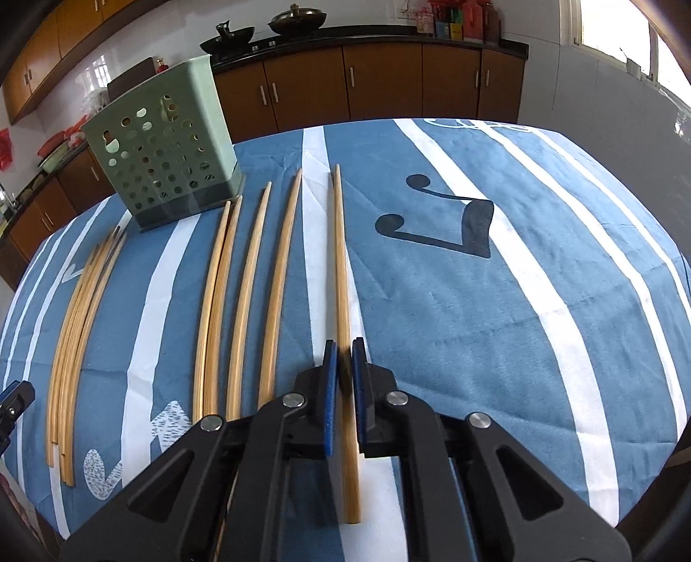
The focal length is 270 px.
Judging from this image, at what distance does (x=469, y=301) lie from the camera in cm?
14.2

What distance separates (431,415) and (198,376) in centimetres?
12.0

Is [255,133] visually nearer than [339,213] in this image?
No

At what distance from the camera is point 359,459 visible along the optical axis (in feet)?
0.321

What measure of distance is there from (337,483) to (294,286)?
0.112 metres

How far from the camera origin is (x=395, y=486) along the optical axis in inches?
3.49

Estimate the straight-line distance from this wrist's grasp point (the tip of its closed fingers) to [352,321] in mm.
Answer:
19

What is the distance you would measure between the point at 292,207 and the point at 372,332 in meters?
0.124

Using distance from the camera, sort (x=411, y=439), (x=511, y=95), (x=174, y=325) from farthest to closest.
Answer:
1. (x=511, y=95)
2. (x=174, y=325)
3. (x=411, y=439)

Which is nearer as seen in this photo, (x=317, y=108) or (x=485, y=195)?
(x=485, y=195)

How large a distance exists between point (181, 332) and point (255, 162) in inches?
8.65

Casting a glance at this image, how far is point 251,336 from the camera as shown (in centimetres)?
14.1

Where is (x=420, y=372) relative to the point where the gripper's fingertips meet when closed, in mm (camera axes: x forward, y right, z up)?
(-9, 35, -8)

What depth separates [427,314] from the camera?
0.140m

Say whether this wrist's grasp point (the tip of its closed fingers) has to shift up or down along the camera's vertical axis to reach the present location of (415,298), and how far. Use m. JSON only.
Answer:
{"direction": "up", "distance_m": 0.026}

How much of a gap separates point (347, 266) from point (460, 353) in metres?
0.085

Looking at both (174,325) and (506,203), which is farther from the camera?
(506,203)

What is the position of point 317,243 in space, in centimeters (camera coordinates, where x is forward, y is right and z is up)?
(18.2, -1.9, 2.6)

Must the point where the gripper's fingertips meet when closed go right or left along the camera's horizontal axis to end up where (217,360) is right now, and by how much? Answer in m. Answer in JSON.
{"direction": "left", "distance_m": 0.072}

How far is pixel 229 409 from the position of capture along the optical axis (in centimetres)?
11.2

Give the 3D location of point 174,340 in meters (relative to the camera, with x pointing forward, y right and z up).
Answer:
(0.142, -0.110, -0.038)

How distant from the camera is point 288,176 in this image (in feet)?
0.813

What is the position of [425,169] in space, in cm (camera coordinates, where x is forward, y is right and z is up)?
(23.8, 7.9, 11.0)

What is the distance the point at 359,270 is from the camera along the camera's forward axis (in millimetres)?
163

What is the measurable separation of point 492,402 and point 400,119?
14.88 inches

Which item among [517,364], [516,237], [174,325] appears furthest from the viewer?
[516,237]

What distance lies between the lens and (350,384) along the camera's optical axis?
11.6 centimetres
